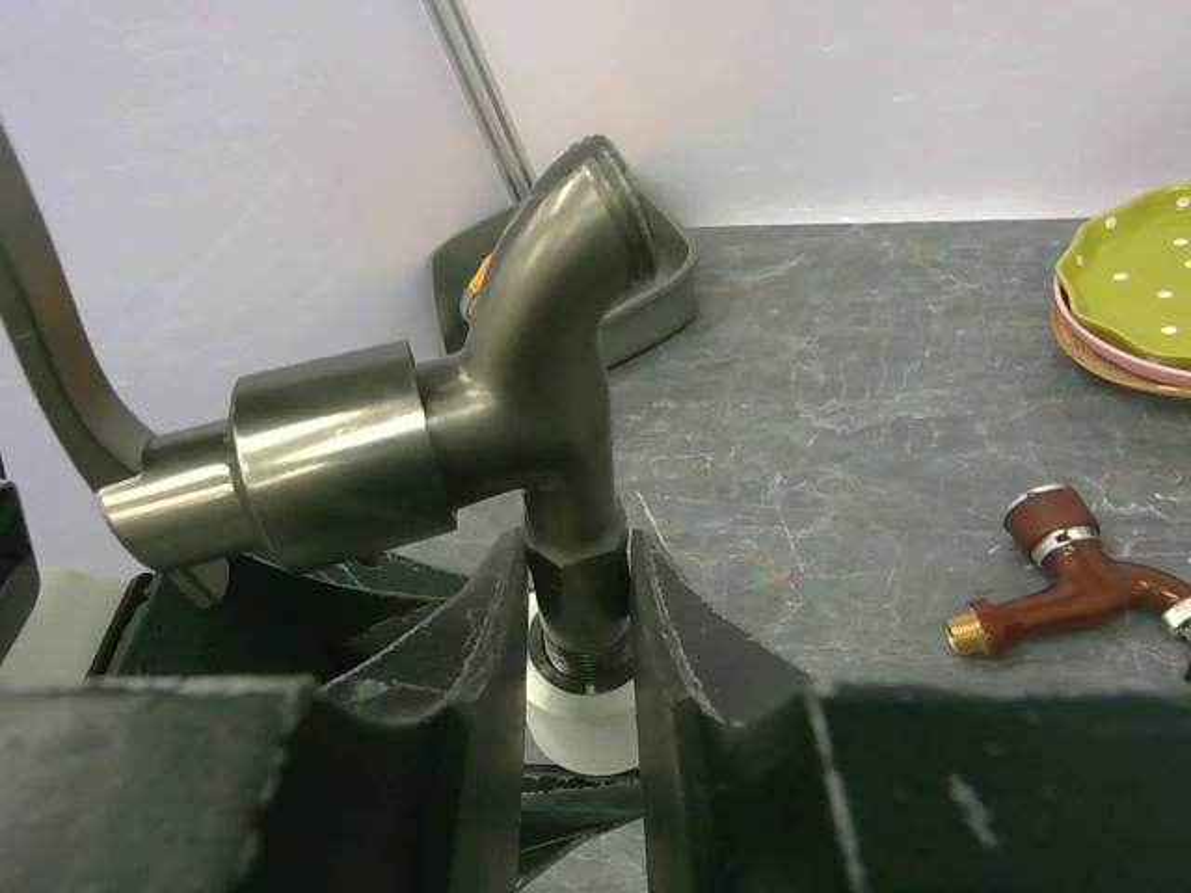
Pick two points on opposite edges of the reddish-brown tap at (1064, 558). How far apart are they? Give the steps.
Real size ≈ 7.3 cm
Opposite edges: (1060, 483), (1069, 630)
Size in pixels = sqrt((1069 - 1060)^2 + (630 - 483)^2) = 147 px
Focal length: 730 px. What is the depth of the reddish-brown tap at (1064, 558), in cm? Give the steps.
Depth = focal length * real size / size in pixels = 730 * 7.3 / 147 = 36.3 cm
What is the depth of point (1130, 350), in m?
0.41
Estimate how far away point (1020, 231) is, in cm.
59.1
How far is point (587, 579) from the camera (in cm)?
13.5
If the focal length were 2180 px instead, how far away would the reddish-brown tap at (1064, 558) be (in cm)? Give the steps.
Depth = focal length * real size / size in pixels = 2180 * 7.3 / 147 = 108.3 cm
